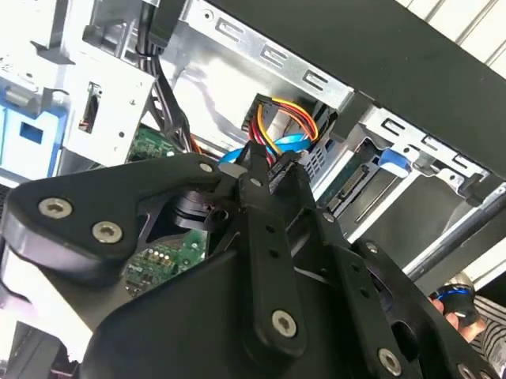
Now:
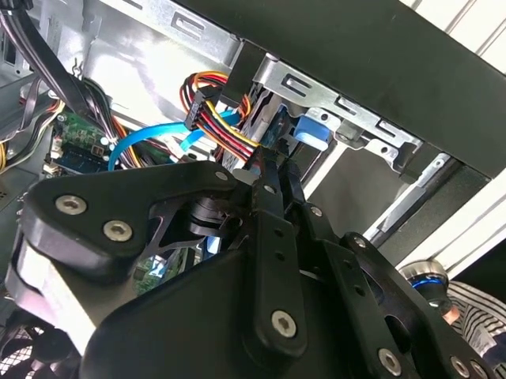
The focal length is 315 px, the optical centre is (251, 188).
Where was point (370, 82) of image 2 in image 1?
[454, 126]
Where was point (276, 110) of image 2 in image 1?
[361, 141]
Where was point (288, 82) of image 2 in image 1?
[387, 124]
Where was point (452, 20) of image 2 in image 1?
[493, 54]
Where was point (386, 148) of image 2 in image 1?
[454, 176]
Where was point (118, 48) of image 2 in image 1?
[187, 71]
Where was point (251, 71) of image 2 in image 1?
[358, 115]
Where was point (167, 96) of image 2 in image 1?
[227, 116]
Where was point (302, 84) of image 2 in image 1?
[398, 126]
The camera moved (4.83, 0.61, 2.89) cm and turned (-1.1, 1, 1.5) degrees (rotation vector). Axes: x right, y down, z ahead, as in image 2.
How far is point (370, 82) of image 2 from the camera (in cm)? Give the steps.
Match in image 1: (454, 126)
Lens distortion: small
With the camera's turn undone = (454, 126) rotated by (1.1, -1, -1.5) degrees = (445, 115)
Shift in x = 445 − 370 = 75 px
Pixels from centre = 445 − 251 = 194 px
Depth = (focal length × move right − pixels from centre × move ahead) ÷ shift = (315 × 4.83 − 194 × 2.89) ÷ 75 = (1521.45 − 560.66) ÷ 75 = 960.79 ÷ 75 = 12.8 cm
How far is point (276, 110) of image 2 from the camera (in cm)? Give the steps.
Match in image 1: (361, 141)
Lens distortion: small
With the camera's turn undone = (361, 141) rotated by (1.1, -1, -1.5) degrees = (354, 132)
Shift in x = 354 − 276 = 78 px
Pixels from centre = 354 − 251 = 103 px
Depth = (focal length × move right − pixels from centre × move ahead) ÷ shift = (315 × 4.83 − 103 × 2.89) ÷ 78 = (1521.45 − 297.67) ÷ 78 = 1223.78 ÷ 78 = 15.7 cm
